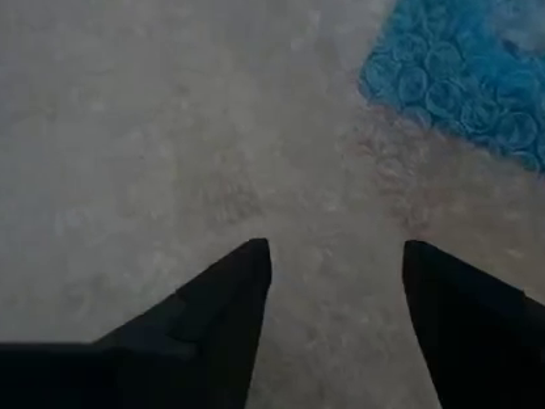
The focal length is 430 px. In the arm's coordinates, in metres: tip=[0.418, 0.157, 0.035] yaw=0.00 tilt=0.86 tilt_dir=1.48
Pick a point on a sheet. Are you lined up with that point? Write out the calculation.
Sheet: at (448, 68)
Spot straight below the gripper: (314, 289)
Gap right in the picture ≈ 0.042 m
Gap up in the picture ≈ 0.068 m
Picture right, in the arm's axes = (cos(yaw), sin(yaw)) = (cos(0.00), sin(0.00)) = (1.000, 0.000)
Picture up, in the arm's axes = (-sin(yaw), cos(yaw)) = (0.000, 1.000)
Move = gap right × picture right + gap up × picture up = 0.042 × (1.000, 0.000) + 0.068 × (0.000, 1.000) = (0.042, 0.068) m
New position = tip + move = (0.418, 0.157) + (0.042, 0.068) = (0.460, 0.225) m
Length of the move = √(0.042² + 0.068²) = 0.080 m
Lined up (within 0.02 m)? 0.080 ≥ 0.02, so no
